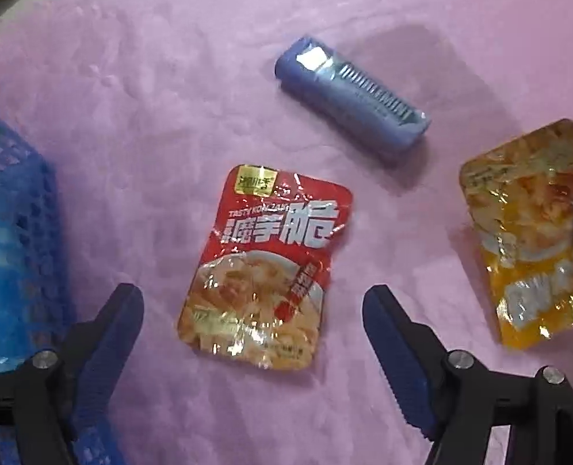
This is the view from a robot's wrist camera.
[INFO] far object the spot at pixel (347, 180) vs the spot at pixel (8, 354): spot at pixel (347, 180)
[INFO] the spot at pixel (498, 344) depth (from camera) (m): 0.13
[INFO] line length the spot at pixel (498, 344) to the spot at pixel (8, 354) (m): 0.20
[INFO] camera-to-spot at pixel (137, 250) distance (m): 0.15
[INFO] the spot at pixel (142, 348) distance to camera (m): 0.14
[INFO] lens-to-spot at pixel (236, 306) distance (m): 0.14
